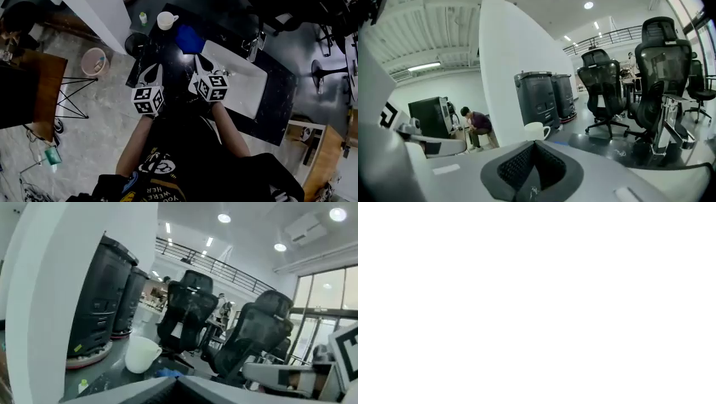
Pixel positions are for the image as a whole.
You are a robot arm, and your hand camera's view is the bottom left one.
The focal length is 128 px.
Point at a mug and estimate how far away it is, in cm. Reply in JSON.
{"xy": [141, 353], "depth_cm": 30.6}
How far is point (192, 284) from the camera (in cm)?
117.6
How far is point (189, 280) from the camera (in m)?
1.19
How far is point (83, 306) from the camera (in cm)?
76.5
